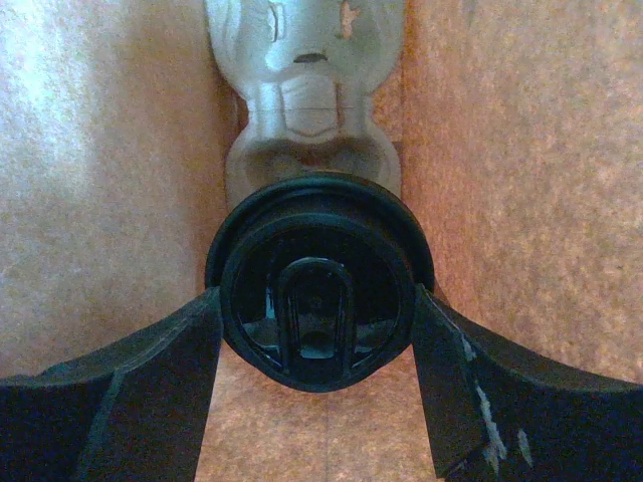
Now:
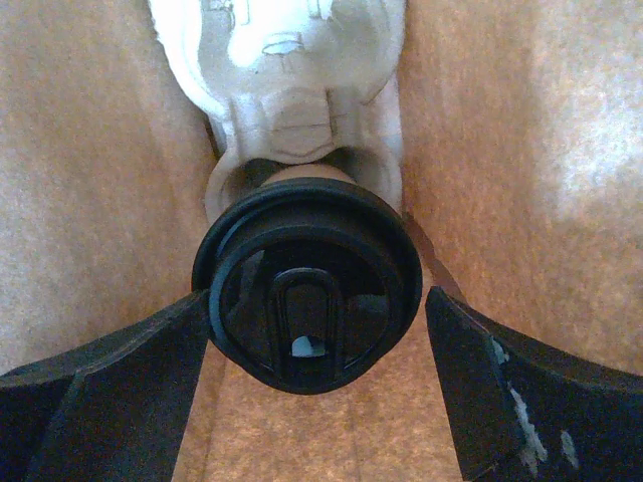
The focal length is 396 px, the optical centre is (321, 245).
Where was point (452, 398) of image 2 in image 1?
on the gripper
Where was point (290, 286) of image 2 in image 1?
moved
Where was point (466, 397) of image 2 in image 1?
on the gripper
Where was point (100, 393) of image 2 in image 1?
on the gripper
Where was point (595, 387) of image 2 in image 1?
on the gripper
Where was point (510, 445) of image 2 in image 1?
on the gripper
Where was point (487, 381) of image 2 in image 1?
on the gripper
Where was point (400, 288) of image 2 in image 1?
moved
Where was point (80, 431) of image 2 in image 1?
on the gripper
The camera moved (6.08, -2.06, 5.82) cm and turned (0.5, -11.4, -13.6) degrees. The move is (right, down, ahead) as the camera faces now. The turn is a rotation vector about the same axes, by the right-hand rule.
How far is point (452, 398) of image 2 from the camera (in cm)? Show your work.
Same point in image 1: it moves with the camera, so can't triangulate
Estimated depth: about 11.8 cm
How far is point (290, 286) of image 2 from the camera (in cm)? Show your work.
Same point in image 1: it moved, so can't triangulate
Estimated depth: about 13.3 cm
